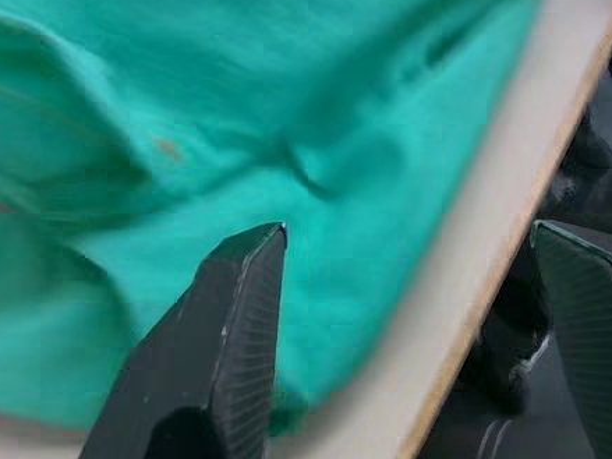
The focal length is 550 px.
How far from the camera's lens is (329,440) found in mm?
142

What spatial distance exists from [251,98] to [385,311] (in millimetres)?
69

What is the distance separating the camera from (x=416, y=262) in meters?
0.147

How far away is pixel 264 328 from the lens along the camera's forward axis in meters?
0.081

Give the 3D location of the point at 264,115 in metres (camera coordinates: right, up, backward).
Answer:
(-0.012, 0.033, -0.157)

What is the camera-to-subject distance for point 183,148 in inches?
5.80

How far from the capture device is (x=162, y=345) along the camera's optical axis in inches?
2.70

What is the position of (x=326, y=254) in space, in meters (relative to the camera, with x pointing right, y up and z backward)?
(0.005, -0.006, -0.140)

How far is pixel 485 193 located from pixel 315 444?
92 mm

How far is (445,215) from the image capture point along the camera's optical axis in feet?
0.541

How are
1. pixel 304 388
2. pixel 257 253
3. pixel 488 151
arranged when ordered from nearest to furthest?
pixel 257 253 < pixel 304 388 < pixel 488 151

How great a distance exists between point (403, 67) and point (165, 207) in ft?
0.273

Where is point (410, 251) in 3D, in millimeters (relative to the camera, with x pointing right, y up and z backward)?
(27, -6, -142)

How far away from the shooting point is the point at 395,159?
150 mm

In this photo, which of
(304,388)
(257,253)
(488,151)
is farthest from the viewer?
(488,151)

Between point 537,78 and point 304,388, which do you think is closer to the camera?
point 304,388

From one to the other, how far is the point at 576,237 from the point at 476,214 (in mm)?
86

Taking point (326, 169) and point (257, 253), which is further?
point (326, 169)

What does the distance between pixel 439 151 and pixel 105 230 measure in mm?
91

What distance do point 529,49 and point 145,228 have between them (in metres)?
0.147

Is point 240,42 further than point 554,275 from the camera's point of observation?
Yes

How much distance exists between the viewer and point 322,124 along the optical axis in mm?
162

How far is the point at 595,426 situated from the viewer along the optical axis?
0.076 metres
